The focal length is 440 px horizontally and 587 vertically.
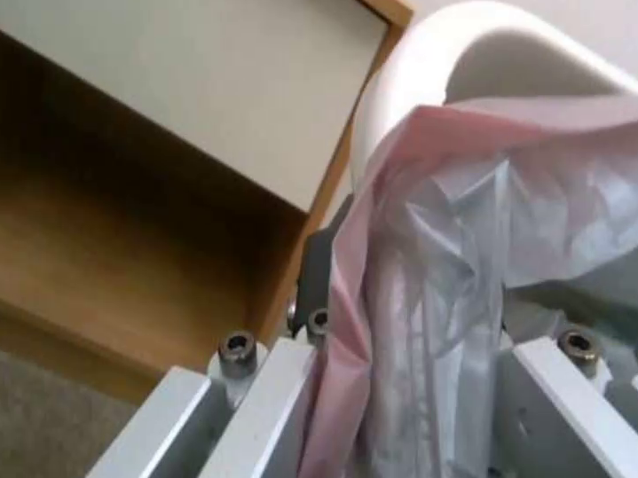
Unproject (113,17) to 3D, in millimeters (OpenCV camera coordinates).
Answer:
(-157, -128, 333)

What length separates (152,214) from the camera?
0.634 meters

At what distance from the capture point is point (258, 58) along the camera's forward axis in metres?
0.347

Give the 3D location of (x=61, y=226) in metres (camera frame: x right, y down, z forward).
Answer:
(-0.311, -0.012, 0.537)

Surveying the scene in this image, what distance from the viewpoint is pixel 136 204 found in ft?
2.061

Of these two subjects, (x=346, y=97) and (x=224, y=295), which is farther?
(x=224, y=295)

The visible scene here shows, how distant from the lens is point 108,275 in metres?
0.531

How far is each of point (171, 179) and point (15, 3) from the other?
37.7 cm

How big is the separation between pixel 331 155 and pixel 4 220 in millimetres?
387

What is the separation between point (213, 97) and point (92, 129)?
15.97 inches

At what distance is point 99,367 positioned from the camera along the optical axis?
49.3cm

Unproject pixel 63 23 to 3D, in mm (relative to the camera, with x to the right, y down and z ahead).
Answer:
(-196, -125, 336)

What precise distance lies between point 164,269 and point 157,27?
298 millimetres

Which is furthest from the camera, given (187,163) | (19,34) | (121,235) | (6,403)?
(187,163)

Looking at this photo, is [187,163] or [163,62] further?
[187,163]

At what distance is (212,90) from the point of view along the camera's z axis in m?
0.357

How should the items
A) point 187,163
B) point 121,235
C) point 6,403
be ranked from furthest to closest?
point 187,163
point 121,235
point 6,403

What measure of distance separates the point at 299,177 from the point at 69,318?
27.9cm

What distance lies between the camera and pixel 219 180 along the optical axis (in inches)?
27.82

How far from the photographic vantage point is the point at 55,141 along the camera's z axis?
623 mm

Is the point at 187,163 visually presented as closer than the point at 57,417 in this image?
No

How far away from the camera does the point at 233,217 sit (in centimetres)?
72.3

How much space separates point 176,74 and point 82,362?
283 millimetres
